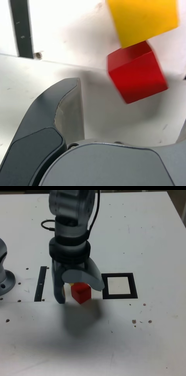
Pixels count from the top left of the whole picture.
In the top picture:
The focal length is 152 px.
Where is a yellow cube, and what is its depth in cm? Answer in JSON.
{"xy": [143, 19], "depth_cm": 10.2}
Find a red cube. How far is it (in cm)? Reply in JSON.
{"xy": [137, 72], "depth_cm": 12.5}
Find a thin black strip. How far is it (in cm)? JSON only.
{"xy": [20, 27], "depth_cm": 15.9}
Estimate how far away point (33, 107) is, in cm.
9.1
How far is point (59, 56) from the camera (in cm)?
17.1
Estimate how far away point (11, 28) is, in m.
0.16
